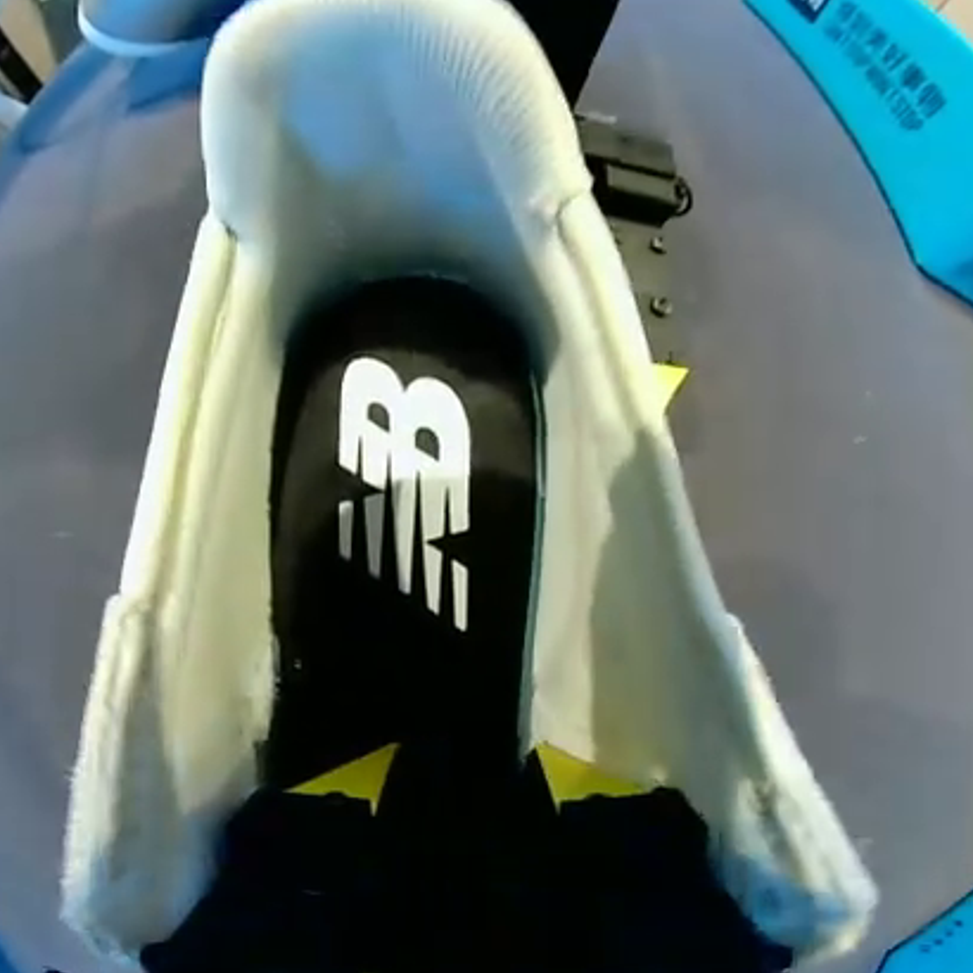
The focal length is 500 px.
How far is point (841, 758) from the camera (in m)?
0.150
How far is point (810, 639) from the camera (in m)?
0.151
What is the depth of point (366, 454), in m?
0.106
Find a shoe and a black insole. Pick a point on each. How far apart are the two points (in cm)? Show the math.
Shoe: at (404, 276), depth ≈ 10.1 cm
Black insole: at (404, 501), depth ≈ 10.7 cm
Gap across the image ≈ 5.3 cm
Depth gap = 10.7 − 10.1 = 0.6 cm
Total distance = √(gap across the image² + depth gap²) = √(5.3² + 0.6²) = 5.3 cm
